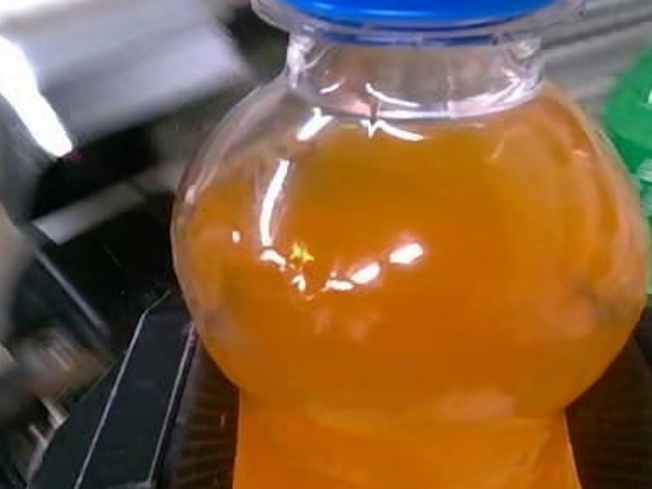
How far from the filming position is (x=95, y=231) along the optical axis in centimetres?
11.8

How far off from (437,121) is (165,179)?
0.208ft

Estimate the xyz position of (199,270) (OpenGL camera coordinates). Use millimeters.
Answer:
(-13, -3, -71)

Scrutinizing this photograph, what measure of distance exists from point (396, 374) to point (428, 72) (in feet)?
0.093

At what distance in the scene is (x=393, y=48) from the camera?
2.40 inches

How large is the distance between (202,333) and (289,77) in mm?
29

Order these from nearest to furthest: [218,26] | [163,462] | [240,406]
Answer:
[163,462] → [240,406] → [218,26]

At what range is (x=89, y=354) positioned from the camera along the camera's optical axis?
0.396 ft

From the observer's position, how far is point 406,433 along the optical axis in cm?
6.8

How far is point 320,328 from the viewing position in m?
0.064

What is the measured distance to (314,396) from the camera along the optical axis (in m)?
0.067

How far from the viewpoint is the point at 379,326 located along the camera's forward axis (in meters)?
0.063

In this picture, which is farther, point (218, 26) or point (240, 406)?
point (218, 26)

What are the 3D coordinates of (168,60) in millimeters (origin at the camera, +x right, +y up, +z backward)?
(-24, 29, -105)

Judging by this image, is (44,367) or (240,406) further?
(44,367)

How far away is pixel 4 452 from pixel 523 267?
98 millimetres

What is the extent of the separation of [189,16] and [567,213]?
7.2cm

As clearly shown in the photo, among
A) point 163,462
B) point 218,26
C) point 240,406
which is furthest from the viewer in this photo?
point 218,26

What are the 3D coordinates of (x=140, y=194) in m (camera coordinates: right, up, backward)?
(-0.032, 0.009, -0.116)

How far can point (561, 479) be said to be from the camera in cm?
8.4

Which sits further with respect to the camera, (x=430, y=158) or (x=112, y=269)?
(x=112, y=269)

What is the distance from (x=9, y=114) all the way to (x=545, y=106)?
0.073 m

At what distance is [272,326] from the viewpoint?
66 mm
